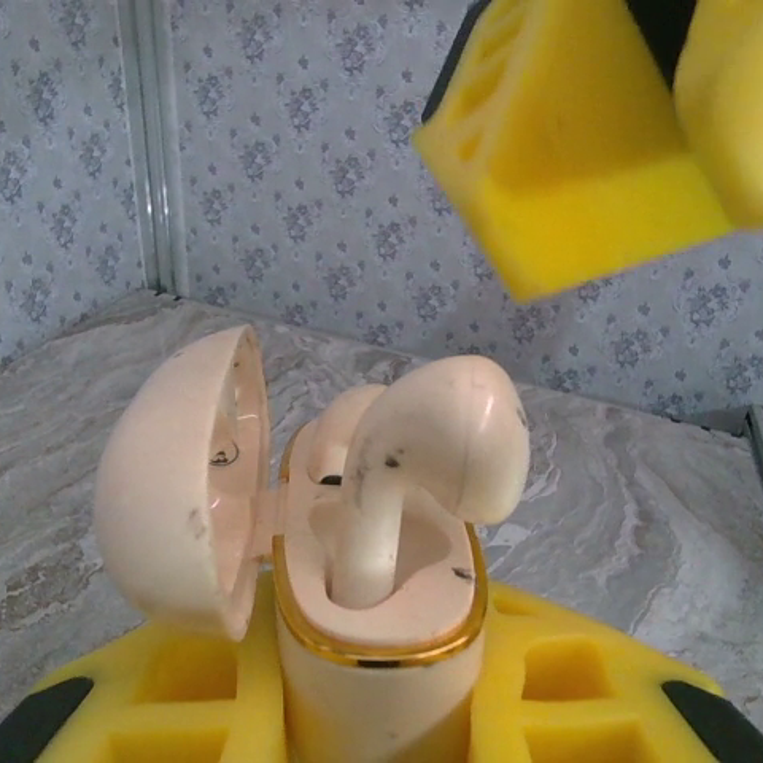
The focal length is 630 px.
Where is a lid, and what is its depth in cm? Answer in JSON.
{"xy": [183, 476], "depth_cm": 6.3}
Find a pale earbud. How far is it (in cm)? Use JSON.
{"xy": [444, 433], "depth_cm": 6.0}
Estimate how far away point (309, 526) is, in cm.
7.5
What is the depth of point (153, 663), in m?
0.07
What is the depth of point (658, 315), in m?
0.63
